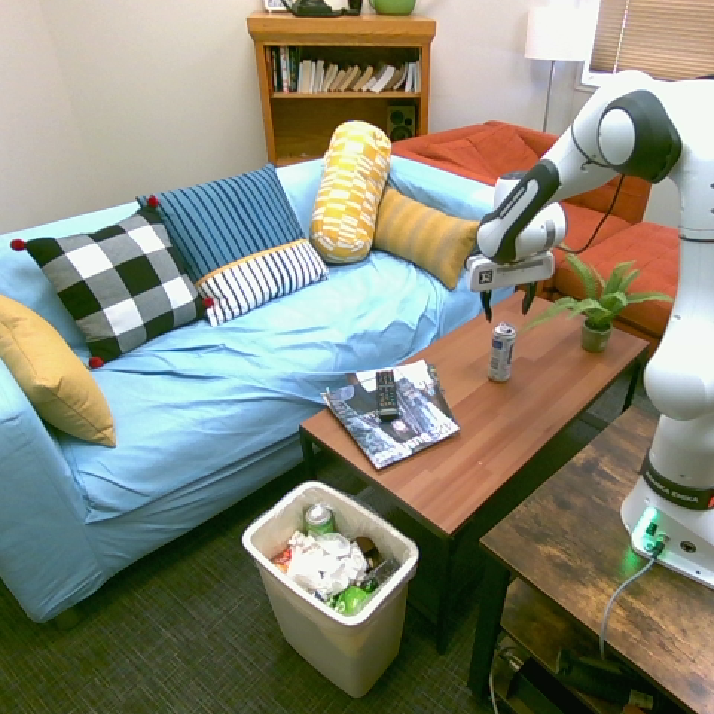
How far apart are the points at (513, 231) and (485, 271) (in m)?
0.24
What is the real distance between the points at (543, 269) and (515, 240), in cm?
25.9
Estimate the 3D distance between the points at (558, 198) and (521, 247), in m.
0.15
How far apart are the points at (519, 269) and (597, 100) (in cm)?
48.4
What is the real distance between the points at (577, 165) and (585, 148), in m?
0.03
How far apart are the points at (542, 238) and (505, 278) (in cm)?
19.8
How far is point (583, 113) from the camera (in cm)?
86.2
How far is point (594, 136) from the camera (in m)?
0.85
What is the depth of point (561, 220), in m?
1.11
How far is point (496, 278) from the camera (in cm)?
128.2
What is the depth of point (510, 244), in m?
1.07
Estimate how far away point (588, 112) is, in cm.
85.1
